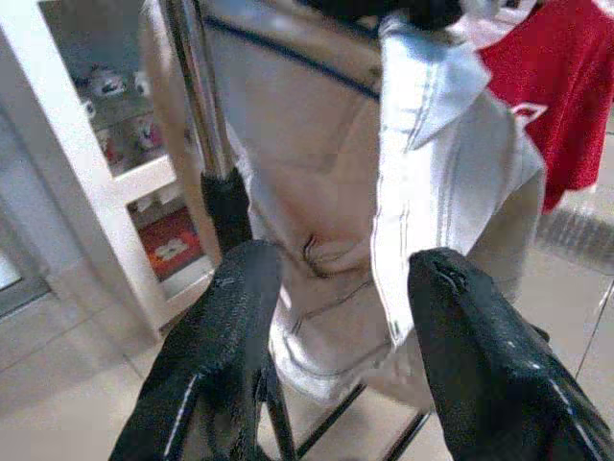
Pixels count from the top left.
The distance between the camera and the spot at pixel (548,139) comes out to 49.5 cm.
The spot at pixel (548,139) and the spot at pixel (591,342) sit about 70.4 cm from each other.
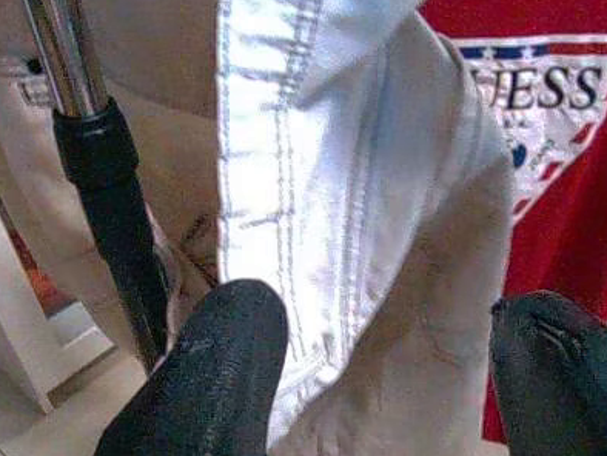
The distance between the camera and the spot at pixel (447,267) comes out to 28.7 cm.
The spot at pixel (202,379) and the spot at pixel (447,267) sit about 23.0 cm from each other.
